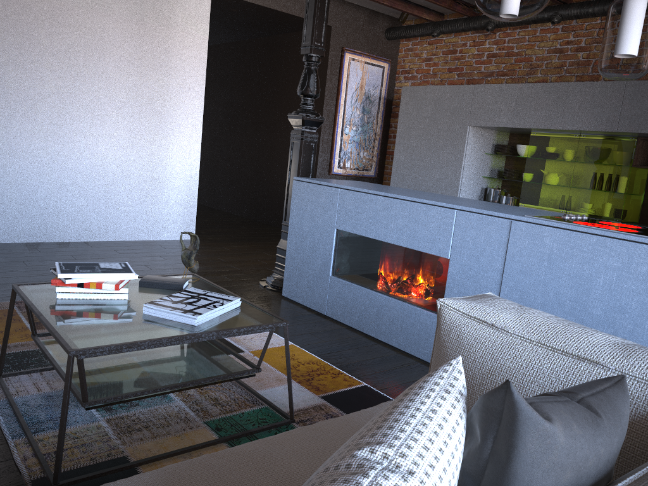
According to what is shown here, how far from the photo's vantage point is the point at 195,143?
556cm

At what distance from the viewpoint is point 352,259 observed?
337 cm

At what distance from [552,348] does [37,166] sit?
15.0ft

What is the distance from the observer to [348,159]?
267 inches

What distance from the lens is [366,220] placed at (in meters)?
3.24

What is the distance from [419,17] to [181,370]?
17.8 feet

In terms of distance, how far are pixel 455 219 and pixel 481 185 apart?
125 inches

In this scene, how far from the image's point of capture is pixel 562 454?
0.70 meters

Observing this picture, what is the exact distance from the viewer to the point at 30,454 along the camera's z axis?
1746mm

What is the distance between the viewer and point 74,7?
4649mm

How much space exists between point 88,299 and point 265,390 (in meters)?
0.81

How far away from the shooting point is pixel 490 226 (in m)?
2.61

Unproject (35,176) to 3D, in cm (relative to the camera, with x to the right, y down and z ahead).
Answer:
(-242, -59, 472)

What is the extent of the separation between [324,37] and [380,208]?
1511mm

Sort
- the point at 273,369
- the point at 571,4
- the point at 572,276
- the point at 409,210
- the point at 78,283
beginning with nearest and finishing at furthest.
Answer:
the point at 78,283, the point at 572,276, the point at 273,369, the point at 409,210, the point at 571,4

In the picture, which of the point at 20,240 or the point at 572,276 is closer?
the point at 572,276

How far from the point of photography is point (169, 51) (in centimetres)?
522

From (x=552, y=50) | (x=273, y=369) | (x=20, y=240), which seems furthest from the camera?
(x=552, y=50)

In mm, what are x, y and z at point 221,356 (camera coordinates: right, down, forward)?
(-404, 432, 2207)

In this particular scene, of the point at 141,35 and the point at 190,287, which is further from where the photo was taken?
the point at 141,35

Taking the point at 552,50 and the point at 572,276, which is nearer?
the point at 572,276

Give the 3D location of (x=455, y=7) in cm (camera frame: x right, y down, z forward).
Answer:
(137, -248, 582)

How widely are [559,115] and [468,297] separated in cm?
362
